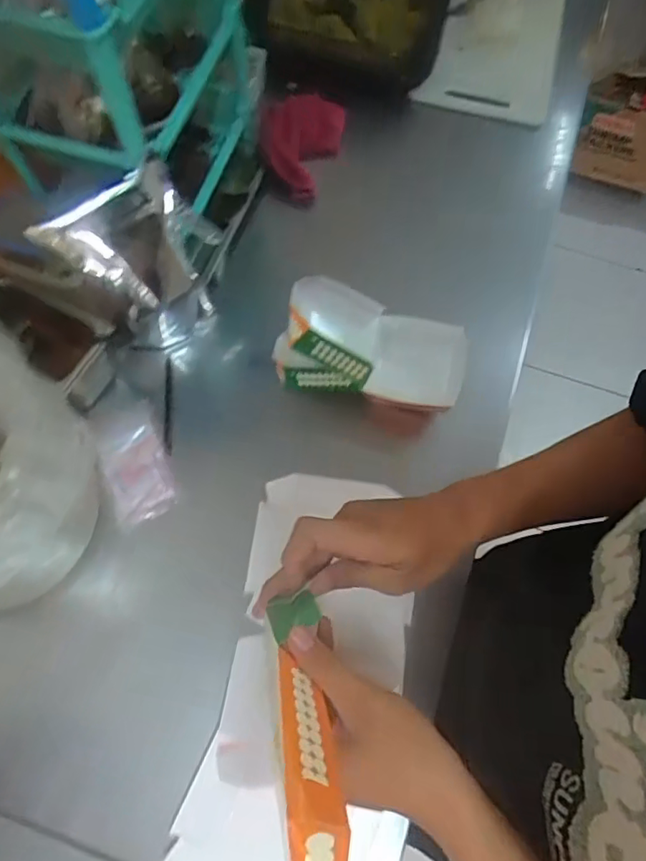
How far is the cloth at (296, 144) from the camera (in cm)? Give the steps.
Edge pixels: (302, 93), (302, 204)
Actual span ≈ 17.0 cm
Apparent span = 204 - 93 = 111 px
Focal length ≈ 540 px
Depth = focal length * actual span / apparent span = 540 * 17.0 / 111 = 82.7 cm
